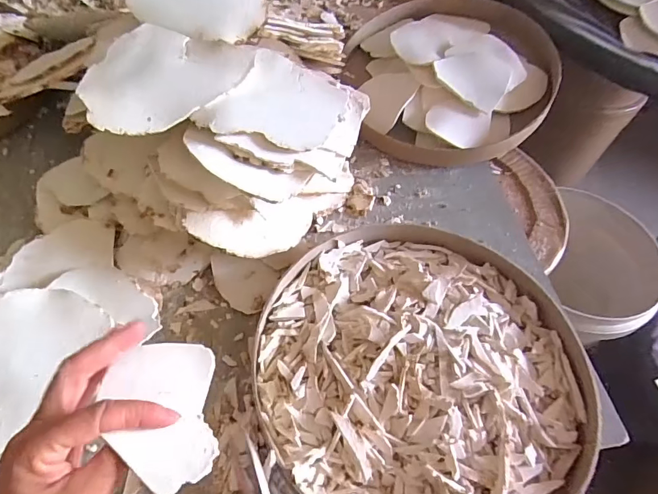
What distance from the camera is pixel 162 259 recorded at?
471mm

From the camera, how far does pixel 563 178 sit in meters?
1.253

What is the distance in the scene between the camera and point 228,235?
1.425ft

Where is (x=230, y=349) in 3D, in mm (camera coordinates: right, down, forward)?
(-100, 103, 435)

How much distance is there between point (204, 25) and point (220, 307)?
0.325 m

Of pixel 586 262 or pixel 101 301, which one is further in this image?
pixel 586 262

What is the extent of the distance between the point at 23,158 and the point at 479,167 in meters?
0.615

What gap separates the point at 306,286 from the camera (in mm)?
460

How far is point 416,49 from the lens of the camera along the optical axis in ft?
2.006

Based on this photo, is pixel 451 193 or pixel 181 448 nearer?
pixel 181 448

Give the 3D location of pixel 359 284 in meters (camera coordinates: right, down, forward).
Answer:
(0.033, 0.040, 0.465)

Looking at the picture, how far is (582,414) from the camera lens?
39.4 cm

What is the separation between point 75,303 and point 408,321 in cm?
32.0

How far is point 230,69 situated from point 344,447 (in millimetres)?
386

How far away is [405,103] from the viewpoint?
1.962ft

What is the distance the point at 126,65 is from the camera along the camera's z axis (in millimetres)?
445

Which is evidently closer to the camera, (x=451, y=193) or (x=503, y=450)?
(x=503, y=450)

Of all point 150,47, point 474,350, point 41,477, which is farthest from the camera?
point 150,47

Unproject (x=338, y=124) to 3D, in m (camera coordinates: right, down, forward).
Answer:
(0.010, -0.129, 0.452)

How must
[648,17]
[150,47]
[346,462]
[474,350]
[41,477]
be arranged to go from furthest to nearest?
[648,17], [150,47], [474,350], [346,462], [41,477]

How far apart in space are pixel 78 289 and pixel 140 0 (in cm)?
32.3

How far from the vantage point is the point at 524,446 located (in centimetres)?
37.3

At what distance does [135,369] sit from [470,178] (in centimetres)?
47.1
